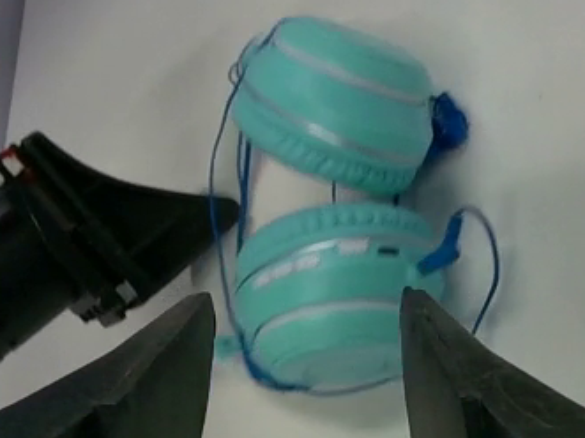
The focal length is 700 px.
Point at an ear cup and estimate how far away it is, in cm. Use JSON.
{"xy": [324, 272], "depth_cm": 24.7}
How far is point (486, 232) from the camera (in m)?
0.28
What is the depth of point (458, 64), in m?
0.31
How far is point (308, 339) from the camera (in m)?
0.24
